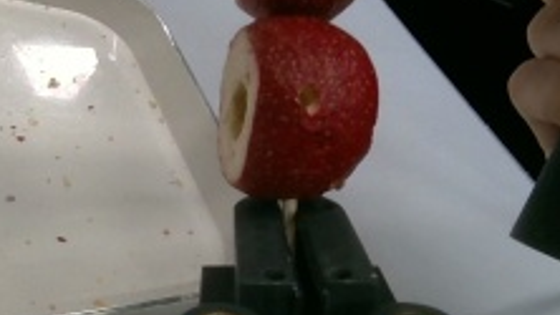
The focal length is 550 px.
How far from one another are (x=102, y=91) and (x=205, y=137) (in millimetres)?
43

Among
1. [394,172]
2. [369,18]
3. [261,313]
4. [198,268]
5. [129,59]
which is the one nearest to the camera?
[261,313]

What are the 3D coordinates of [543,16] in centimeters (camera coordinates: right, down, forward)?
(6.6, -3.5, 14.8)

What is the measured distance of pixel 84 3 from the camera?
227 mm

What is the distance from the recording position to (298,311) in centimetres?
7.6

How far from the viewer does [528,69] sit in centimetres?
14.3

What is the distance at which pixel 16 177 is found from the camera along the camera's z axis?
153 mm

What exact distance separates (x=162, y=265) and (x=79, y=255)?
0.088 feet

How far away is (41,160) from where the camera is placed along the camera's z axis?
16.3cm

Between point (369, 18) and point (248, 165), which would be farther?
point (369, 18)

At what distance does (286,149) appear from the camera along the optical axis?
0.286 ft

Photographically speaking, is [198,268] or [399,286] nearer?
[198,268]

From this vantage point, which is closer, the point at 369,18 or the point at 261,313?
the point at 261,313

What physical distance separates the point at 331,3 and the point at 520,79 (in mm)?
71

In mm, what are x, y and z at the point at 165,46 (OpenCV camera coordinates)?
(-47, -45, 224)

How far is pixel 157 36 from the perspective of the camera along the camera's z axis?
0.228m

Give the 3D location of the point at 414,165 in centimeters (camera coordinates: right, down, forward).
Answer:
(7.9, 0.5, 33.6)

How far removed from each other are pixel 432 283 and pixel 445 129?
17.7cm

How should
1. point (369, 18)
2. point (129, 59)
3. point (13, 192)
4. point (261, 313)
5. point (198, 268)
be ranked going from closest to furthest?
point (261, 313), point (13, 192), point (198, 268), point (129, 59), point (369, 18)

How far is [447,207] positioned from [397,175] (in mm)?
38

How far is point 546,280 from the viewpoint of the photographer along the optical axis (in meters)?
0.338

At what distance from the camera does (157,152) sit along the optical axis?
0.199 meters

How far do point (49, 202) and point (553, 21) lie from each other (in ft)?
0.464
